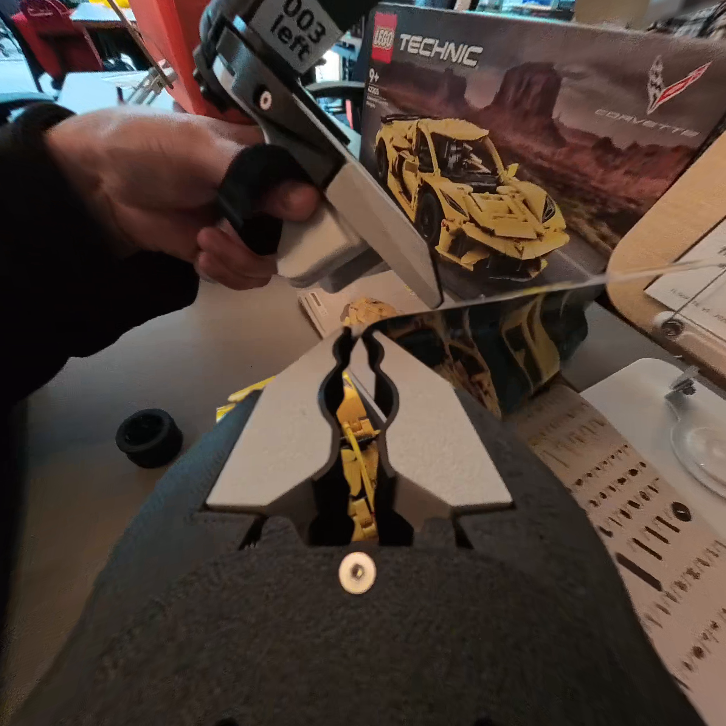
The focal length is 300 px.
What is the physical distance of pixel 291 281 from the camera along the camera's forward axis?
14.6 cm

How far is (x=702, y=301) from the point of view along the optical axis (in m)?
0.210

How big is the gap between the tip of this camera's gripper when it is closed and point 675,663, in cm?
30.1

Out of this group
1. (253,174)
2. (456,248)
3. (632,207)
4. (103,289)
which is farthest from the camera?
(456,248)

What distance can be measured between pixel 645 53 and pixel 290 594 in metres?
0.372

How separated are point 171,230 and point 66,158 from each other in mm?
51

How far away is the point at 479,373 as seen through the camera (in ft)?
0.629

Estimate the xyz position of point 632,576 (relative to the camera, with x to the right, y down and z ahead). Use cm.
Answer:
(20.2, 16.0, 22.8)

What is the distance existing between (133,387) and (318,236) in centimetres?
30.1

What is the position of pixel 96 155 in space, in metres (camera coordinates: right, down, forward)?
(-0.129, -0.101, 0.147)

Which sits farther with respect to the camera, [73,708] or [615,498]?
[615,498]

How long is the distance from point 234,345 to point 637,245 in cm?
39.5

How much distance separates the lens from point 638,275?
22.7 cm

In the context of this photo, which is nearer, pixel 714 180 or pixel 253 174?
pixel 253 174

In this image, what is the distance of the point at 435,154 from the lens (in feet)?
1.224

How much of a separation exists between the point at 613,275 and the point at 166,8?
1.016m

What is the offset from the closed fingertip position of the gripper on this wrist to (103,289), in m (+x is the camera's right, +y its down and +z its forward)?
(-0.161, -0.031, 0.038)

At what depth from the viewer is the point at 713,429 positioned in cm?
30.8

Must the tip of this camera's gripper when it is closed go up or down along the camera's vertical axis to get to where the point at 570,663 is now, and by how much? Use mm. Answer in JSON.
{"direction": "down", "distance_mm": 55}

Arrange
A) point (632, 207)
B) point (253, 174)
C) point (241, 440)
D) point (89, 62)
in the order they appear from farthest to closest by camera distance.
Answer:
point (89, 62) > point (632, 207) > point (253, 174) > point (241, 440)

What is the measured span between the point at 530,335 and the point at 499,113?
243 mm

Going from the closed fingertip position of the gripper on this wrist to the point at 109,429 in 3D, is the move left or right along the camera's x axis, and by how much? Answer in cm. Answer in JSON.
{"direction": "left", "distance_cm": 24.0}

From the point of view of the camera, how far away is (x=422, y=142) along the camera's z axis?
1.241 feet

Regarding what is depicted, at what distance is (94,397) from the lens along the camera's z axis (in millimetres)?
311

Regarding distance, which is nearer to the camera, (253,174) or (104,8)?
(253,174)

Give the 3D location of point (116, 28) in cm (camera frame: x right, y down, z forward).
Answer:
(-162.2, -220.2, 200.6)

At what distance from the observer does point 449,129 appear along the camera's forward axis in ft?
1.138
